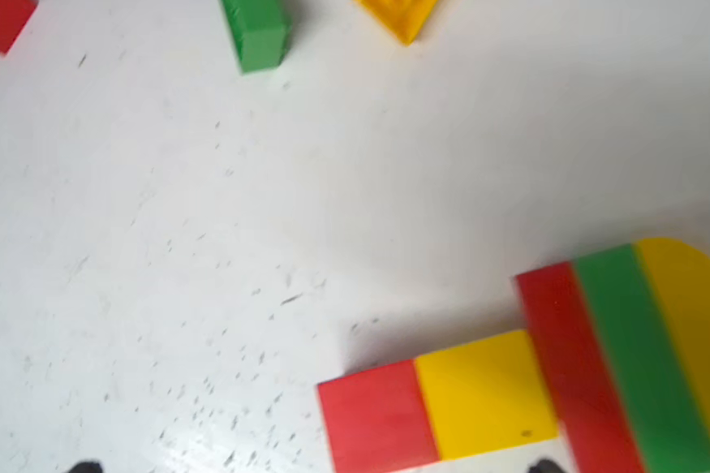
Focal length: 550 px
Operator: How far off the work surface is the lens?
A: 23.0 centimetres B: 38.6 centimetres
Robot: A
